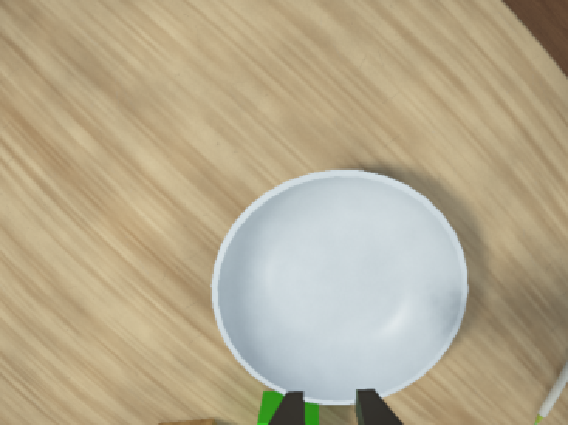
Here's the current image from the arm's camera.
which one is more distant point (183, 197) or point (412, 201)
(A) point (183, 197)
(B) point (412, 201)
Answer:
(A) point (183, 197)
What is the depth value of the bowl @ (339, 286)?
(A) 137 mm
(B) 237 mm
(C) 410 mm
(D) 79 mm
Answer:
(B) 237 mm
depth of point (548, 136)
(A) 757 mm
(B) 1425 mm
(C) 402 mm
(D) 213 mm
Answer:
(D) 213 mm
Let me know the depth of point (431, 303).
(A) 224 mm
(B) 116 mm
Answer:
(A) 224 mm
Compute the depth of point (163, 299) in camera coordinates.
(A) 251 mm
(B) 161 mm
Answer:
(A) 251 mm
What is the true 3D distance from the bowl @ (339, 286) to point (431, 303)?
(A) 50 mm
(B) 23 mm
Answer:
(A) 50 mm
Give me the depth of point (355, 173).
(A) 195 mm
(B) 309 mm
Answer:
(A) 195 mm
